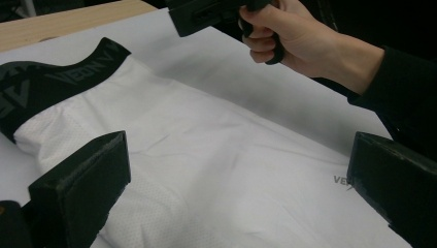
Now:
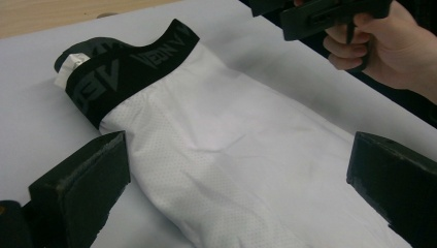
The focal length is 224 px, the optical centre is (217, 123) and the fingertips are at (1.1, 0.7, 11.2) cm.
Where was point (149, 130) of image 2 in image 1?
[62, 139]
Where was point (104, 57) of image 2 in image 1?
[14, 79]
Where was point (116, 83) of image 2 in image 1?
[26, 100]
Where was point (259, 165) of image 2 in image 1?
[179, 162]
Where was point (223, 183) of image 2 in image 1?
[138, 180]
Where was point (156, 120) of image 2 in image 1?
[70, 130]
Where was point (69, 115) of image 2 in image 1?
out of view
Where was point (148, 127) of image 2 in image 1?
[61, 137]
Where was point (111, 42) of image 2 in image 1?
[27, 65]
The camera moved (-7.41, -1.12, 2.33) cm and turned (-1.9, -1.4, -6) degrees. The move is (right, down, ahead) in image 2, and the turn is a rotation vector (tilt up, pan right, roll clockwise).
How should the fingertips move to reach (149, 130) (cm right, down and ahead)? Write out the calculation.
In image 1: (62, 139)
Lens distortion: small
With the camera's turn undone = (62, 139) rotated by (1.9, 1.4, 6) degrees = (70, 116)
Disparity in x = 70 − 149 = -79 px
Pixels from centre = 70 − 217 = -147 px
Depth = (focal length × move right − pixels from centre × move ahead) / disparity = (224 × (-7.41) − (-147) × 2.33) / (-79) = (-1659.84 − (-342.51)) / (-79) = -1317.33 / (-79) = 16.7 cm
Right of the camera = (x − centre x) × depth / focal length = (149 − 217) × 16.7 / 224 = -5.1 cm
Down from the camera = (y − centre y) × depth / focal length = (130 − 123) × 16.7 / 224 = 0.5 cm
From the fingertips = (right, down, depth) − fingertips = (-5.1, 0.5, 16.7) − (1.1, 0.7, 11.2) = (-6.2, -0.2, 5.5) cm
Is that point where the fingertips would close? no
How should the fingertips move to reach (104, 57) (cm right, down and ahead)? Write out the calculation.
In image 1: (14, 79)
Lens distortion: small
With the camera's turn undone = (14, 79) rotated by (1.9, 1.4, 6) degrees = (28, 52)
Disparity in x = 28 − 104 = -76 px
Pixels from centre = 28 − 217 = -189 px
Depth = (focal length × move right − pixels from centre × move ahead) / disparity = (224 × (-7.41) − (-189) × 2.33) / (-76) = (-1659.84 − (-440.37)) / (-76) = -1219.47 / (-76) = 16.0 cm
Right of the camera = (x − centre x) × depth / focal length = (104 − 217) × 16.0 / 224 = -8.1 cm
Down from the camera = (y − centre y) × depth / focal length = (57 − 123) × 16.0 / 224 = -4.7 cm
From the fingertips = (right, down, depth) − fingertips = (-8.1, -4.7, 16.0) − (1.1, 0.7, 11.2) = (-9.2, -5.4, 4.8) cm
Is that point where the fingertips would close? no
